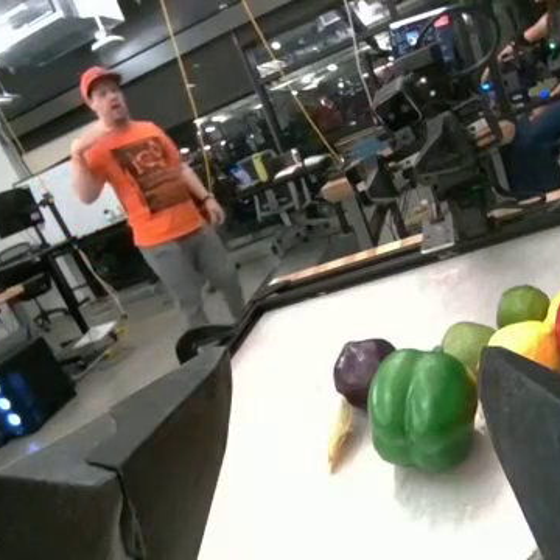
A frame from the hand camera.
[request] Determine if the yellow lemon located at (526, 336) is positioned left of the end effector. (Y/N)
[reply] N
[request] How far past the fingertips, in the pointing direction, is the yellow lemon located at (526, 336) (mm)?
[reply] About 245 mm
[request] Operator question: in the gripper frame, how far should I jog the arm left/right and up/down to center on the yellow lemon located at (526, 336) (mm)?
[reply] Right: 153 mm, then down: 110 mm
